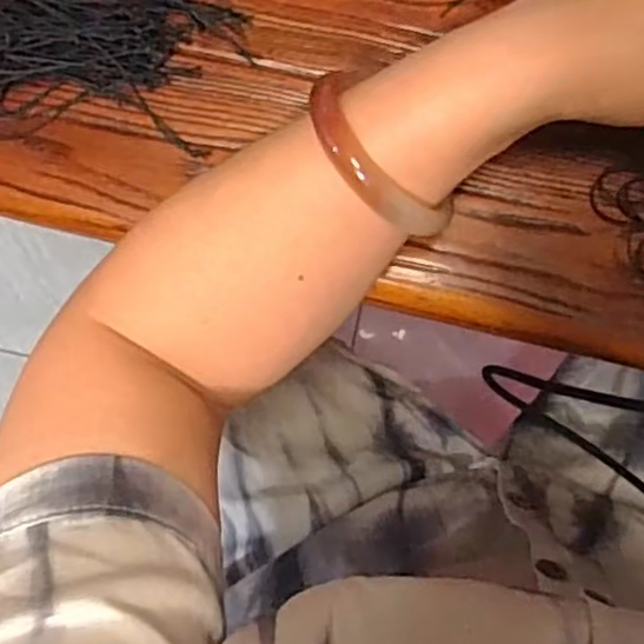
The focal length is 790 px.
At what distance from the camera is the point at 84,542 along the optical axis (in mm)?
228

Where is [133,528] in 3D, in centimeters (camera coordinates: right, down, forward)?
(-5.6, 6.0, 23.7)

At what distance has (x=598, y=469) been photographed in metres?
0.533

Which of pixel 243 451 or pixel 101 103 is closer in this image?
pixel 101 103

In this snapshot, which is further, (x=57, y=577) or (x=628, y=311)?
(x=628, y=311)

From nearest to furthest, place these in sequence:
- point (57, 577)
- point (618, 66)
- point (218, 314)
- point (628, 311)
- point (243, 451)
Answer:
1. point (57, 577)
2. point (618, 66)
3. point (218, 314)
4. point (628, 311)
5. point (243, 451)

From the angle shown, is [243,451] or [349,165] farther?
[243,451]

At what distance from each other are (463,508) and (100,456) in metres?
0.242

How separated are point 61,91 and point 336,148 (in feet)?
0.488

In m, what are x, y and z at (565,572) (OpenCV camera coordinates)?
(0.107, 0.109, 0.356)

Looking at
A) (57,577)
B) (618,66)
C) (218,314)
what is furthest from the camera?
(218,314)

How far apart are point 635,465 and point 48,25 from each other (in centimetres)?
44.3

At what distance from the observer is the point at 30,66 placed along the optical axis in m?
0.329

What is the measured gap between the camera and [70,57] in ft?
1.075

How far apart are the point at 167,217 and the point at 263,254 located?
39mm

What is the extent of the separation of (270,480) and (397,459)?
0.084 meters

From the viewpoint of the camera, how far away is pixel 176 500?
25.7 centimetres

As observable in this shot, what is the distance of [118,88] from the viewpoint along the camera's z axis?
1.111 ft

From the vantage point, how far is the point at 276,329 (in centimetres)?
28.9

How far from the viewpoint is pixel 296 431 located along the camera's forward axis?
1.743 feet

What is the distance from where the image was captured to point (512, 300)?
0.335 meters

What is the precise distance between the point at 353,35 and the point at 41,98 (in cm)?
14.0

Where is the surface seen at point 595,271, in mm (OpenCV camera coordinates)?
(113, -22, 330)
